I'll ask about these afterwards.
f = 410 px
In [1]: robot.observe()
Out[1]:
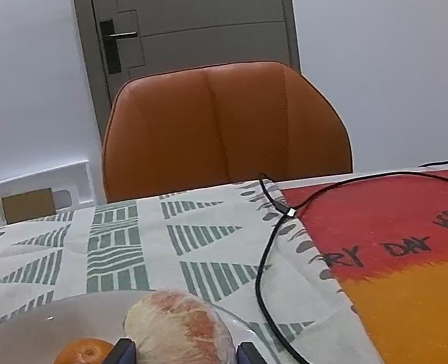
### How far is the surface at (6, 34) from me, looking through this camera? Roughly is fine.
Around 1465 millimeters

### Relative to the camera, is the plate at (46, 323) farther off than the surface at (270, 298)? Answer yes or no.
No

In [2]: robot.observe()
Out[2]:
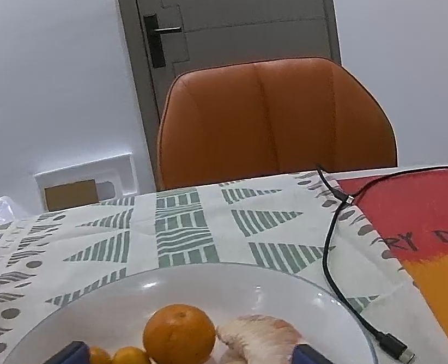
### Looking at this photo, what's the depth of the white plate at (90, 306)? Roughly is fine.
Around 255 millimeters

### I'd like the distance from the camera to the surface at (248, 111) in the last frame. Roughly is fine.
Around 812 millimeters

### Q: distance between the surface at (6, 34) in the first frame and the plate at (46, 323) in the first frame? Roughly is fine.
Around 1635 millimeters

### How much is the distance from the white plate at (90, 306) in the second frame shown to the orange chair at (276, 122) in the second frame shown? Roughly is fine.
Around 640 millimeters

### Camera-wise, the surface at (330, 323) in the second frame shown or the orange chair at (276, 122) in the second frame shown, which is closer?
The surface at (330, 323) in the second frame shown

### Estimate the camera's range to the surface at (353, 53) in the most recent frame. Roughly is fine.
Around 1569 millimeters

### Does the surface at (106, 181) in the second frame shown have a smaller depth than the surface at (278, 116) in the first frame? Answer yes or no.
No

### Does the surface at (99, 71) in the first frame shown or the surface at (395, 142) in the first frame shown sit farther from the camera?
The surface at (99, 71) in the first frame shown

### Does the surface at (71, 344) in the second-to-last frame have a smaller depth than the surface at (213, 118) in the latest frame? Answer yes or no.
Yes

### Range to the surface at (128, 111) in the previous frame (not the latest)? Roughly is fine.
Around 731 millimeters

